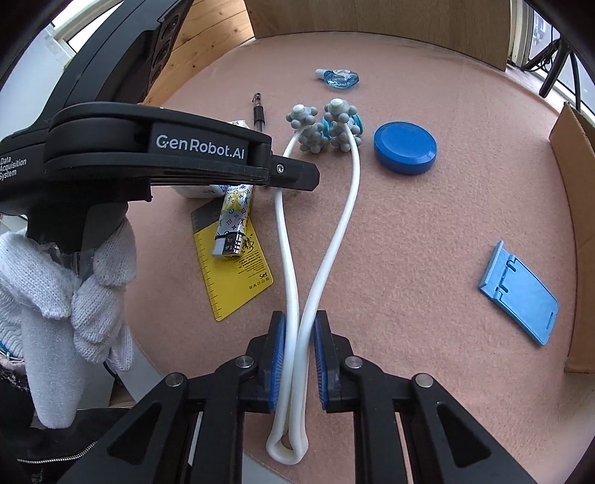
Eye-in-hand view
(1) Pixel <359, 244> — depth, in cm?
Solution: approximately 13.8 cm
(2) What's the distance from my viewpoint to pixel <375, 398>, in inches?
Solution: approximately 2.2 in
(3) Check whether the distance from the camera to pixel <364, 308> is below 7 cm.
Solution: nope
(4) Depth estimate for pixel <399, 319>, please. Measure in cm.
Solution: approximately 11.7 cm
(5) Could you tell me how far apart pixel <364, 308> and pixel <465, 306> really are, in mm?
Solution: approximately 64 mm
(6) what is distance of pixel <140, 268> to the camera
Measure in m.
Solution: approximately 0.188 m
